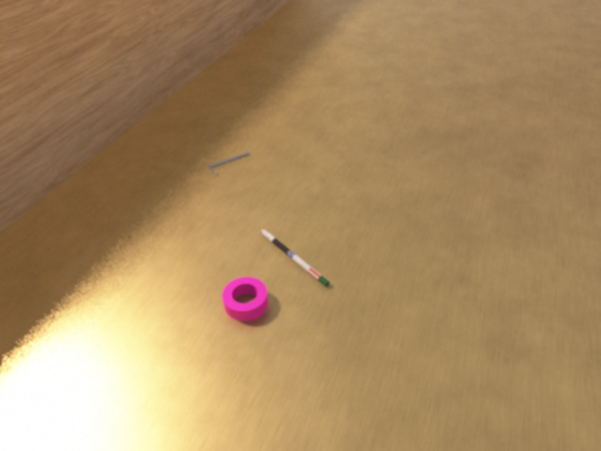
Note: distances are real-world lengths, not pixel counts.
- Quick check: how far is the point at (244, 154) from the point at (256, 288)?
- around 33.2 cm
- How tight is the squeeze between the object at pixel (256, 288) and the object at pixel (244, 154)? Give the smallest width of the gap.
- around 26.1 cm
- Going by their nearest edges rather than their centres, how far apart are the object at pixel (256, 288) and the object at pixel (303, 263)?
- around 6.3 cm
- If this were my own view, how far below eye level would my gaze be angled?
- around 41°
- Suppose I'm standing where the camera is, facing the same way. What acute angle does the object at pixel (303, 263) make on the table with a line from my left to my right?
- around 50°
